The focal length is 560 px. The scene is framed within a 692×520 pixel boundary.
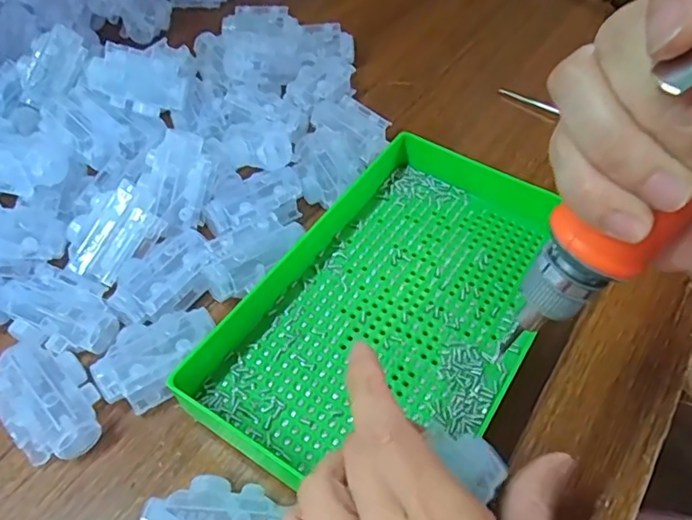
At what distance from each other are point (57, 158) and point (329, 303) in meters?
0.203

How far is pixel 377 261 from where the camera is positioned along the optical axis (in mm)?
370

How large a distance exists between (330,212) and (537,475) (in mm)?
215

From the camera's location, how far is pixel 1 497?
0.283 metres

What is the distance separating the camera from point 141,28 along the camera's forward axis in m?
0.529

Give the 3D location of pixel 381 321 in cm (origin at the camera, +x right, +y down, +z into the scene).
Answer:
(2.2, 3.7, 34.2)

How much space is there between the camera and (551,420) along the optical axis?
31.7 cm

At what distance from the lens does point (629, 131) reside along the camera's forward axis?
0.154 m

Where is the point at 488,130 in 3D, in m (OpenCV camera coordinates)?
(0.119, -0.109, 0.477)

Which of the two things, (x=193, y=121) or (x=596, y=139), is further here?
(x=193, y=121)

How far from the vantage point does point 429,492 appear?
0.192m

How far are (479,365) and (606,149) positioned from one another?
0.188 metres

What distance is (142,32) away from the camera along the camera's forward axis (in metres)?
0.532

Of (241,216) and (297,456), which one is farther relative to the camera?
(241,216)

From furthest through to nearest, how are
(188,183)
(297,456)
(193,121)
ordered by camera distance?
(193,121)
(188,183)
(297,456)

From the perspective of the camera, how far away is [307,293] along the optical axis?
353mm

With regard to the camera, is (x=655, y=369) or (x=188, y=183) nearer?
(x=655, y=369)

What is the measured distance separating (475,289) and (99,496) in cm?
24.3

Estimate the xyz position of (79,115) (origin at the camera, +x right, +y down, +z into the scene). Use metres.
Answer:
(-0.192, -0.104, 0.406)

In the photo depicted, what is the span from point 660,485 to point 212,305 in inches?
17.06

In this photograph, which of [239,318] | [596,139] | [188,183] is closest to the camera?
[596,139]

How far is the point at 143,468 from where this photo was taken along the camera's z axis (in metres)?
0.296

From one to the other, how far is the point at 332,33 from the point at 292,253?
0.816ft
